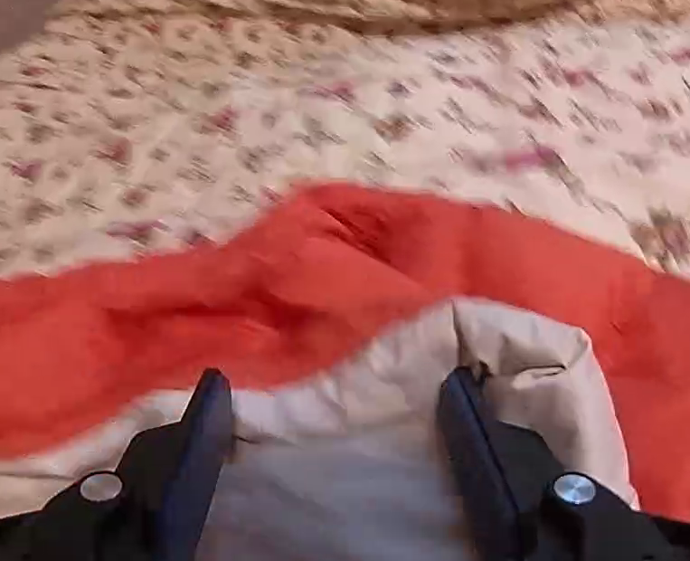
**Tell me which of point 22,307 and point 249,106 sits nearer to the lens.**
point 22,307

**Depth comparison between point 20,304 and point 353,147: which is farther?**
point 353,147

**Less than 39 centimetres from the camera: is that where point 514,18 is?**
No

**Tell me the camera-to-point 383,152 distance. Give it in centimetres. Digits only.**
34

